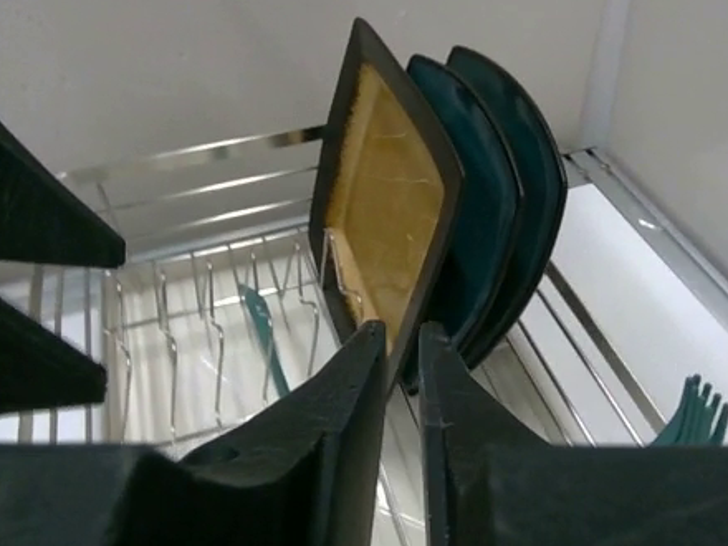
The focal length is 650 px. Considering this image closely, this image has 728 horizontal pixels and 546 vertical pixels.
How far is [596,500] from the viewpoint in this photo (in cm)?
3.1

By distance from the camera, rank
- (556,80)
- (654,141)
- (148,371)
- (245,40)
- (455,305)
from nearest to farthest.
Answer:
1. (455,305)
2. (148,371)
3. (245,40)
4. (654,141)
5. (556,80)

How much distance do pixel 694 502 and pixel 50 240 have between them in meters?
0.29

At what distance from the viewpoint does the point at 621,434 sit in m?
0.46

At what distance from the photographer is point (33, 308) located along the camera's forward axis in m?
0.58

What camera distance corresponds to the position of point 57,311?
0.57 metres

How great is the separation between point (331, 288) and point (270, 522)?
1.445 feet

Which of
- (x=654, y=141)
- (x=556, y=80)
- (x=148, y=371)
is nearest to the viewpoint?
(x=148, y=371)

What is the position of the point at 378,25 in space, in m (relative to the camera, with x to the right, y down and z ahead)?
(0.013, -0.226, 0.586)

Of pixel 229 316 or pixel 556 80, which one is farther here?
pixel 556 80

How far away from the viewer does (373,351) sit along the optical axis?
12.4 centimetres

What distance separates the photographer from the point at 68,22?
514 millimetres

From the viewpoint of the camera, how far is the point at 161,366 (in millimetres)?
498

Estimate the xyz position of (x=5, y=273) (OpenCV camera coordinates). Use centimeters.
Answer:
(-32.5, 0.0, 62.3)

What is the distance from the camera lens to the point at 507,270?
14.34 inches

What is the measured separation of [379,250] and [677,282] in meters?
0.31

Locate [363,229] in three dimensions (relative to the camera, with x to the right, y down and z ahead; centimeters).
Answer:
(0.0, -3.1, 45.3)

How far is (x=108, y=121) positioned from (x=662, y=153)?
52.9cm

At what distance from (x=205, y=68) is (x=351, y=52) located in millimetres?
187

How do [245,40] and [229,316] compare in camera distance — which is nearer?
[229,316]

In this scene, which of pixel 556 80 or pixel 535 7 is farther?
pixel 556 80

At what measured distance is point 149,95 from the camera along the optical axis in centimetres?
57.1

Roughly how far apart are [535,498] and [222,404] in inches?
18.28
